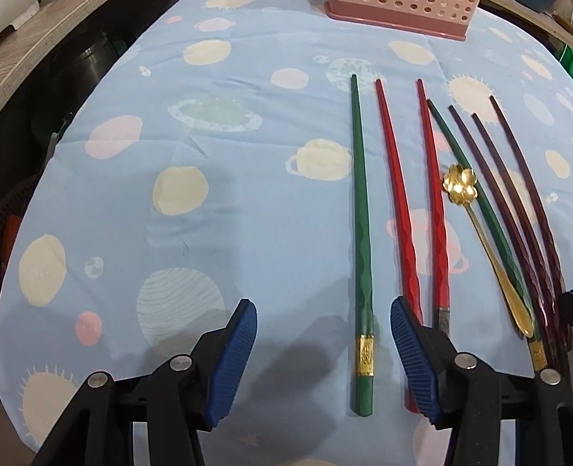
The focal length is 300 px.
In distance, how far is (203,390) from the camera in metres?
0.07

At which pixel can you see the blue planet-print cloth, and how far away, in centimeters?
(222, 179), 17.6 centimeters

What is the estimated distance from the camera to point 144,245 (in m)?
0.16

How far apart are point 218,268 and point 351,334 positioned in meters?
0.07

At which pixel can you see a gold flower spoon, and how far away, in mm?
(459, 186), 172 mm

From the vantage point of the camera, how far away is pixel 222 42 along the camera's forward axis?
0.25m

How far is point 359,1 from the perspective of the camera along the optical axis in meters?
0.26

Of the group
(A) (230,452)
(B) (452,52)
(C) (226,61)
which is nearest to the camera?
(A) (230,452)

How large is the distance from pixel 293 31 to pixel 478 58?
0.22m

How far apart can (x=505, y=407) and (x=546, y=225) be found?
18.1 centimetres

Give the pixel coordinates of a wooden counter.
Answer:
(1, 51)

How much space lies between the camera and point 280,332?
0.14 meters

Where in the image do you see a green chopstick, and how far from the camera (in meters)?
(361,225), 0.162 meters

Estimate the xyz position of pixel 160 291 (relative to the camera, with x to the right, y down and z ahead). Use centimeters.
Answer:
(-6.6, 3.0, 14.6)

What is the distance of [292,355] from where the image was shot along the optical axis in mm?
134

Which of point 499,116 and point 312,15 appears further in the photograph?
point 312,15

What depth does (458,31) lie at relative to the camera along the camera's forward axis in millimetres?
275

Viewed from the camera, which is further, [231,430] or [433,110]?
[433,110]

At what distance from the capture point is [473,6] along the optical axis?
24.0cm

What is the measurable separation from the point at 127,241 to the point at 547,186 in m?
0.32

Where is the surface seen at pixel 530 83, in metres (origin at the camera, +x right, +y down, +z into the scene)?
(0.307, -0.193, 0.256)
